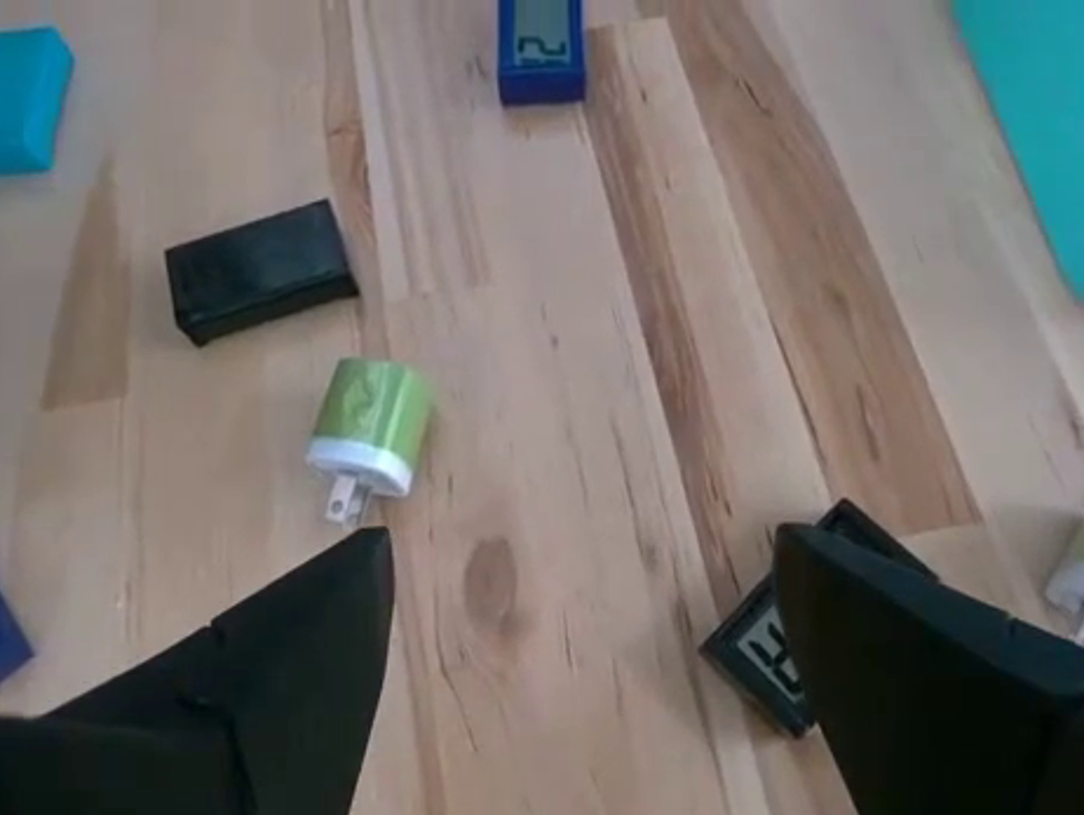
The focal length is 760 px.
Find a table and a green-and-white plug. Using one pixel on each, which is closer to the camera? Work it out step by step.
Table: at (536, 306), depth ≈ 27.2 cm
Green-and-white plug: at (367, 428), depth ≈ 22.6 cm
Compare the depths: 22.6 < 27.2
Closer to the camera: green-and-white plug
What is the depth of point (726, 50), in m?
0.310
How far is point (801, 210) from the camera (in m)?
0.280
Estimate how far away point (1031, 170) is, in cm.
27.4
